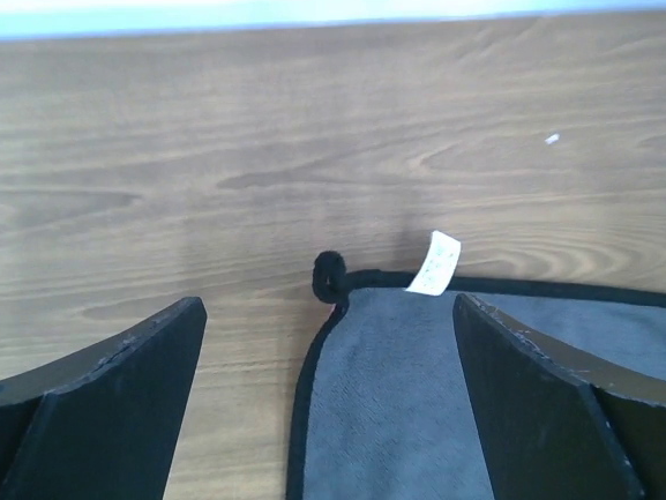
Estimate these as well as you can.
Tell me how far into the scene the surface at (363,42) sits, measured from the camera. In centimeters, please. 31.4 cm
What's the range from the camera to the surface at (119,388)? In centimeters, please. 9.0 cm
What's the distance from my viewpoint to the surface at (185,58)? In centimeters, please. 30.9 cm
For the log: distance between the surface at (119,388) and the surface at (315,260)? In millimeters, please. 197 mm
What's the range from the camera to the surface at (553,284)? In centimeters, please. 28.3 cm
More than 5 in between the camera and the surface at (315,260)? yes
